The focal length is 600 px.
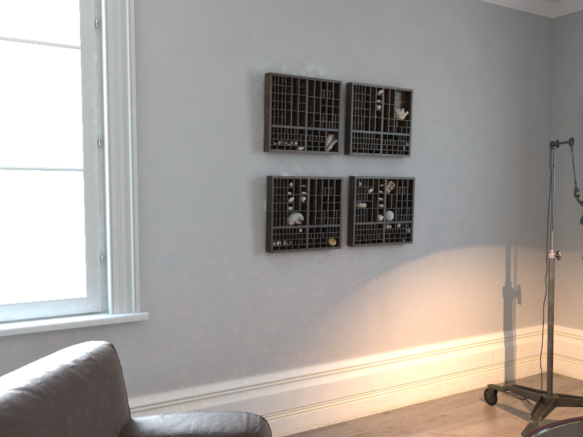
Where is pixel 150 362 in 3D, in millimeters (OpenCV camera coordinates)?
(-693, 712, 2957)

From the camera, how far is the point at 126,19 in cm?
283

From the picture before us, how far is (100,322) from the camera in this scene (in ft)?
9.06

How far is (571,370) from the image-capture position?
4353 mm

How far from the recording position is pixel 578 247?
171 inches

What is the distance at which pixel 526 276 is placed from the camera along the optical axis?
4414 mm

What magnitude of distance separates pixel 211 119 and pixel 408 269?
1.59 metres

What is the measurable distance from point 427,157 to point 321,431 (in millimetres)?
1819

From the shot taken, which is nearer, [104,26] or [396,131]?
[104,26]

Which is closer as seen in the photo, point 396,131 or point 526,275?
point 396,131

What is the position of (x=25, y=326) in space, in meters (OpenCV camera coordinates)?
(-1.15, 0.47, 2.60)

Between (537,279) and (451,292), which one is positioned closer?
(451,292)

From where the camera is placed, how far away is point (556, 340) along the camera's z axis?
4.45 meters

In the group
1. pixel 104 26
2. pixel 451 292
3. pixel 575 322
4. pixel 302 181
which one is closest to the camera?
pixel 104 26

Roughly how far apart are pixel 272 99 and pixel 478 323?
7.13ft

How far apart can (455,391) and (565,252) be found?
4.49ft

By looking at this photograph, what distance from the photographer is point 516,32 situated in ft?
14.1

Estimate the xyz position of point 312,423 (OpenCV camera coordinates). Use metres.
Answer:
(0.12, 1.17, 3.41)

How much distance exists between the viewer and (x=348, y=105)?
3.49 meters

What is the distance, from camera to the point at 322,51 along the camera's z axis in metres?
3.44

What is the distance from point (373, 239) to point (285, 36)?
4.16 feet

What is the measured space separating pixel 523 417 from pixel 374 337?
1.00m

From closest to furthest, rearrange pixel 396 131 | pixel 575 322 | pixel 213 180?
pixel 213 180
pixel 396 131
pixel 575 322
